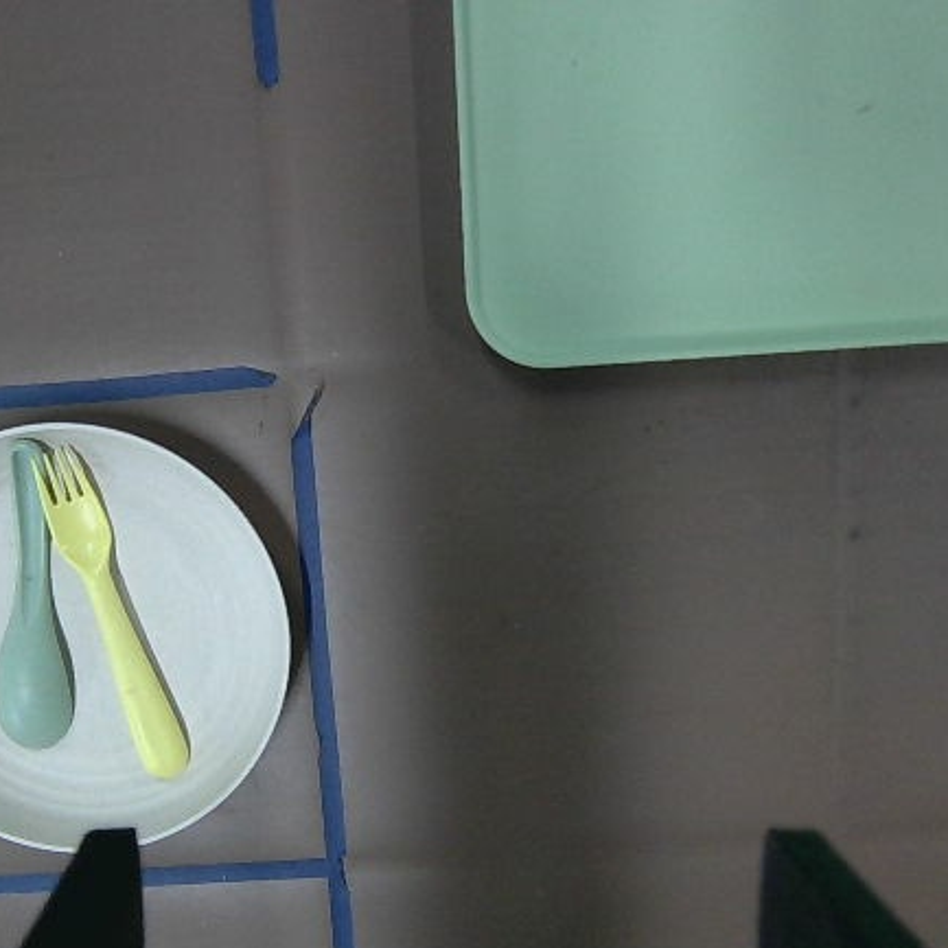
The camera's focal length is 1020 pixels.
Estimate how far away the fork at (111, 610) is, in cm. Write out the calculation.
True span ≈ 16.2 cm
Edge pixels: (52, 452), (173, 776)
Span in the image = √((173 - 52)² + (776 - 452)²) = 346 px
Depth = focal length × true span / span in the image = 1020 × 16.2 / 346 = 47.8 cm
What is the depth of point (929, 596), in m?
0.45
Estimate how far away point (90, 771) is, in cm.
49.0
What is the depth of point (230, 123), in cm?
43.6
